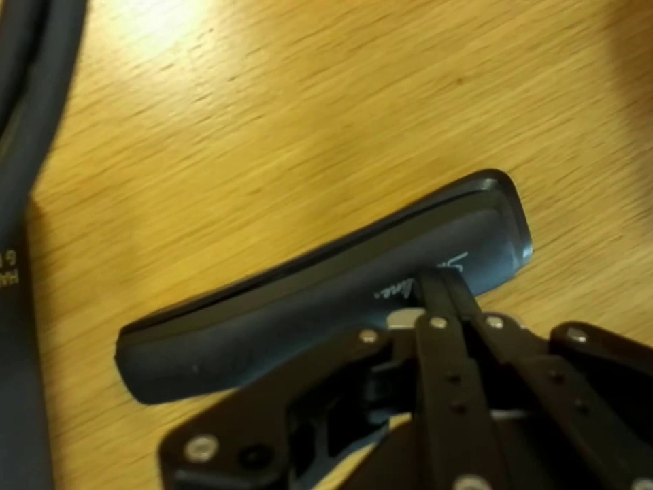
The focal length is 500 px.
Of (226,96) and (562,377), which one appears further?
(226,96)

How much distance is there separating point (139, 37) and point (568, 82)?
0.565ft

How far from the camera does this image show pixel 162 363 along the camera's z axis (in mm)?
177

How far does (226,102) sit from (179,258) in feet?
0.217

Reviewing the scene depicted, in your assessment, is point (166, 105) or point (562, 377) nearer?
point (562, 377)

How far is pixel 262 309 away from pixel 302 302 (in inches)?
0.56

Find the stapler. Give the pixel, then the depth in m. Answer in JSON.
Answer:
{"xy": [314, 299], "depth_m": 0.168}

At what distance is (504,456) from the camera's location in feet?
0.245

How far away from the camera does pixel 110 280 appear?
210 mm

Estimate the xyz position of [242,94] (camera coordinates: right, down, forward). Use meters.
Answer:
(-0.033, -0.060, 0.200)

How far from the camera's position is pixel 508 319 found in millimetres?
127

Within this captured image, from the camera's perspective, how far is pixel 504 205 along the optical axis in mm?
173

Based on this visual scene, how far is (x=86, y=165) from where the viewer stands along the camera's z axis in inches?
7.98

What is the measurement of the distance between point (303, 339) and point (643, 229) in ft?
0.511

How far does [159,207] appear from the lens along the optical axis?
0.674 feet

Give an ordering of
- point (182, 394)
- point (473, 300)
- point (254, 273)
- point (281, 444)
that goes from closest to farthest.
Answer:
point (281, 444) < point (473, 300) < point (182, 394) < point (254, 273)

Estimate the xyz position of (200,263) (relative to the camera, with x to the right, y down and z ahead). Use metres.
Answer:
(-0.052, 0.008, 0.209)

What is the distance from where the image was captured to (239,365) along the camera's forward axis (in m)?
0.173
